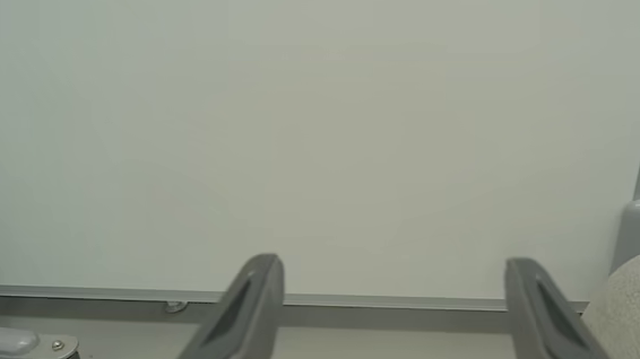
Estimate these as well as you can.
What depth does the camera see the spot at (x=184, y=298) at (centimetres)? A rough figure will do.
about 86 cm
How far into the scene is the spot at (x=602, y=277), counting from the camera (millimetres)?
about 698 mm
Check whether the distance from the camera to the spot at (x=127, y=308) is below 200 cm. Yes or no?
yes
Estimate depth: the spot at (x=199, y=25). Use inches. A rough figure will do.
about 27 in
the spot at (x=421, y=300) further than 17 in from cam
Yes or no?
yes
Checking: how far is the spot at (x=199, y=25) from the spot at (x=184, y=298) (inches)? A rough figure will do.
about 16 in
